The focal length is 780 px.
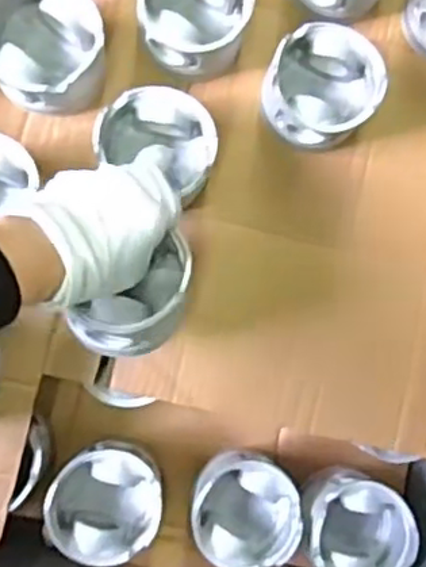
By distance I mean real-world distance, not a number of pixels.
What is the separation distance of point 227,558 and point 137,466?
108 millimetres

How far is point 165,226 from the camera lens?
519mm

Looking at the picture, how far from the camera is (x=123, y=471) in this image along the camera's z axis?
2.250ft

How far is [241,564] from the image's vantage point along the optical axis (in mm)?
682

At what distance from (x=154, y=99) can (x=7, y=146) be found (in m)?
0.116

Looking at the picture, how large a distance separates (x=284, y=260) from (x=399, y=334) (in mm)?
122

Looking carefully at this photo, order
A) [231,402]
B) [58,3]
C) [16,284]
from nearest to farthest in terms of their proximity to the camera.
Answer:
[16,284], [58,3], [231,402]

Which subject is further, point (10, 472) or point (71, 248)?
point (10, 472)

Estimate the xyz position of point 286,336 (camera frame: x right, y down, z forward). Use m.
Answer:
(0.066, 0.046, 0.691)

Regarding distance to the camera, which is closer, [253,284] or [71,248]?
[71,248]

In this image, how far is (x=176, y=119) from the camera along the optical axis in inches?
23.97

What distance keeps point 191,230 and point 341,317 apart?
154 mm

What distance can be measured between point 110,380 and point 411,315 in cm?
26.8

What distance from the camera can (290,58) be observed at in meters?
0.652

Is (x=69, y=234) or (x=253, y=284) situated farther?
(x=253, y=284)

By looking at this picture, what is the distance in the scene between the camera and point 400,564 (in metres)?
0.684

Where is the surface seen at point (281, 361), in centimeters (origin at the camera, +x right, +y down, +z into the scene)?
(6.2, 6.8, 68.8)

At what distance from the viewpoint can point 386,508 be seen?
72.2cm

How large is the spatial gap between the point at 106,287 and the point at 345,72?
11.90 inches

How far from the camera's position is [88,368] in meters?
0.663

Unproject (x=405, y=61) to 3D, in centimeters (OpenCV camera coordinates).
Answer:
(17.7, -20.5, 69.0)

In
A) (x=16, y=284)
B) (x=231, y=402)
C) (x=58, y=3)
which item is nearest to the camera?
(x=16, y=284)

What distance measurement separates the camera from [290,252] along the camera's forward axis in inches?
27.21
